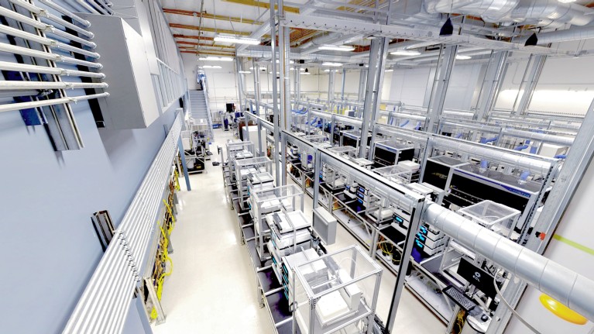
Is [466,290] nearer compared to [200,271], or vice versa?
[466,290]

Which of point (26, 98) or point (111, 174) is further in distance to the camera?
point (111, 174)

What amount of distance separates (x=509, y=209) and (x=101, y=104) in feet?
17.2

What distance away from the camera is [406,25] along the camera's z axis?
5.67 metres

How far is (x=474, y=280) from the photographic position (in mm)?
2740

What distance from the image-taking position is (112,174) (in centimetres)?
209

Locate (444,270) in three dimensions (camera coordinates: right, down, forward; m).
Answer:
(2.38, 1.66, 3.46)

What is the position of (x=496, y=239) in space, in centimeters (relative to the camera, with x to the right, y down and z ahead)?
(133, 48, 143)

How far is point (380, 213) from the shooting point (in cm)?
441

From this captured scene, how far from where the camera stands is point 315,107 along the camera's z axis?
562 inches

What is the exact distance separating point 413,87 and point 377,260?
14.7 metres

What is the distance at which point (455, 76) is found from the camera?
43.0ft

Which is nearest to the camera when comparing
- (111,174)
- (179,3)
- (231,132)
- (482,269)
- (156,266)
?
(111,174)

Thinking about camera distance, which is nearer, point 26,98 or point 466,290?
point 26,98

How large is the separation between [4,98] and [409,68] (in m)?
18.3

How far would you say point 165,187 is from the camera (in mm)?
4355

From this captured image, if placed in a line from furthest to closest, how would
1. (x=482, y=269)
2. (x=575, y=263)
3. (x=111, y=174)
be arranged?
(x=482, y=269), (x=111, y=174), (x=575, y=263)

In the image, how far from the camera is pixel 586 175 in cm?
147

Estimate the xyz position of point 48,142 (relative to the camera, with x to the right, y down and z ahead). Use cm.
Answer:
(-151, -15, 131)

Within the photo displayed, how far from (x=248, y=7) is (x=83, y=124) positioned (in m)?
7.13

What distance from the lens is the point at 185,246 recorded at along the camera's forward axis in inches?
204

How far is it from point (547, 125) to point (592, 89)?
3.20m

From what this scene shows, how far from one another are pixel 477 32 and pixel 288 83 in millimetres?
6744
